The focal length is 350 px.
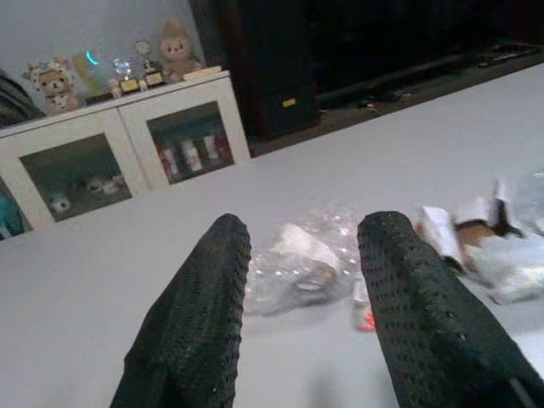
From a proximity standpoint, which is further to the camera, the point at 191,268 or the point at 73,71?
the point at 73,71

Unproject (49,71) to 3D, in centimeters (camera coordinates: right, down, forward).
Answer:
(-75.4, -44.6, 114.1)

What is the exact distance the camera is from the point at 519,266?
0.252 metres

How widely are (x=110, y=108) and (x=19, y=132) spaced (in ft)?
0.801

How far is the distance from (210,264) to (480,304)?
0.052 m

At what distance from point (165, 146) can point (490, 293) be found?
3.451 ft

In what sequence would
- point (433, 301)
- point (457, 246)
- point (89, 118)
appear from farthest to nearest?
point (89, 118), point (457, 246), point (433, 301)

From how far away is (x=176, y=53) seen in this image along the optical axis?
1.258m

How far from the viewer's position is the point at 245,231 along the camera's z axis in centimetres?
9.6

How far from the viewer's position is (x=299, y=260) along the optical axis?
1.085ft

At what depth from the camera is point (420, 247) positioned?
0.249 feet

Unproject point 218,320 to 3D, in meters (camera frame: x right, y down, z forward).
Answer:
(-0.010, 0.021, 0.061)

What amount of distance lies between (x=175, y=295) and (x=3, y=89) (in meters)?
1.419

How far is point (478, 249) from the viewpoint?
0.271m

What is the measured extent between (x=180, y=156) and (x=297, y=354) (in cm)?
100.4

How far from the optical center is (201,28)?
1.271 metres

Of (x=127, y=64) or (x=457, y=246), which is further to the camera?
(x=127, y=64)

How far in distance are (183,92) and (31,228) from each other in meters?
0.624

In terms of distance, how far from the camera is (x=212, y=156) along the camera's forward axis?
1.204 metres

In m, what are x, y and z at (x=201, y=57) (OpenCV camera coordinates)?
(-0.278, -0.562, 1.304)

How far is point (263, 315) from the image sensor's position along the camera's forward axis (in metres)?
0.314

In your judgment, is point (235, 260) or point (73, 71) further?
point (73, 71)

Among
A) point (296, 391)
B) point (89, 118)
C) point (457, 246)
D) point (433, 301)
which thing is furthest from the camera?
point (89, 118)
